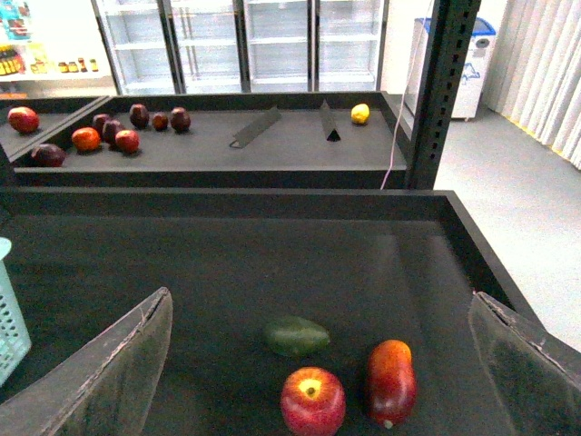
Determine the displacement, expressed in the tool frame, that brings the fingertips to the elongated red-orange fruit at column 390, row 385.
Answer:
118 millimeters to the right, then 337 millimeters down, then 215 millimeters forward
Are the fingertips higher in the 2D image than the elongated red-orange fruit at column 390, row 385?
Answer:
yes
